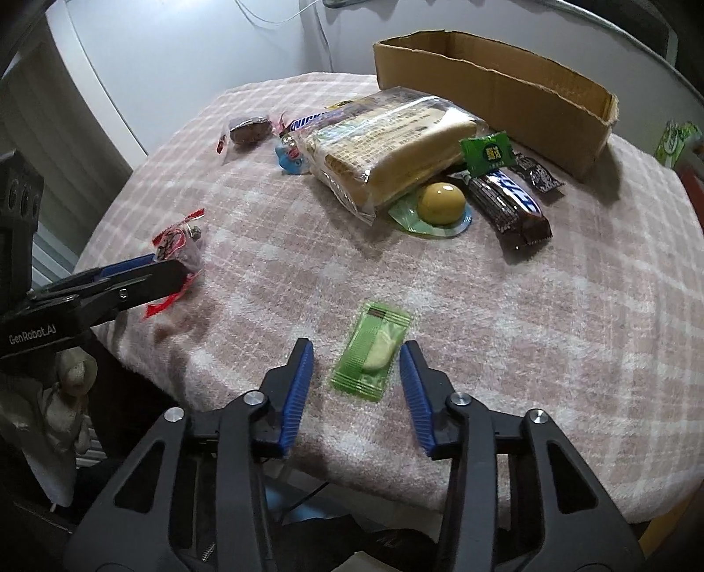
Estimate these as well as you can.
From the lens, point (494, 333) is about 11.9 cm away.
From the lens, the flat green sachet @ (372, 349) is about 12.2 cm away.
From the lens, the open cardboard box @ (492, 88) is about 16.4 cm away.
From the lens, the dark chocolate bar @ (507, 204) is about 13.5 cm away.
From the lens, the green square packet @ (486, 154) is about 14.6 cm away.
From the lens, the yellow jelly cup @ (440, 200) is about 14.6 cm away.
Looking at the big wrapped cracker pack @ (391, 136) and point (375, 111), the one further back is point (375, 111).
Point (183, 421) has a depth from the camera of 6.1 cm.
